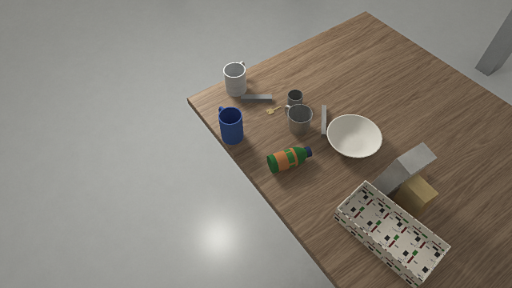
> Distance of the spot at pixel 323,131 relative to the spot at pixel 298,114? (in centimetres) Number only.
9
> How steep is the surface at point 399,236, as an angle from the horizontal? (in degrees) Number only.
0
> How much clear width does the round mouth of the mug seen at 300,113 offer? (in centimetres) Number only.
7
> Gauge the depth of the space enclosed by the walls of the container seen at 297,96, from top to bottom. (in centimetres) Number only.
4
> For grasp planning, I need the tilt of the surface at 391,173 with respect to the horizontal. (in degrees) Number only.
90
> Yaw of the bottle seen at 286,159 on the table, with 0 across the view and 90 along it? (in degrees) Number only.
21
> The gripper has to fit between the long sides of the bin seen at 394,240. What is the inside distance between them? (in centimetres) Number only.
11
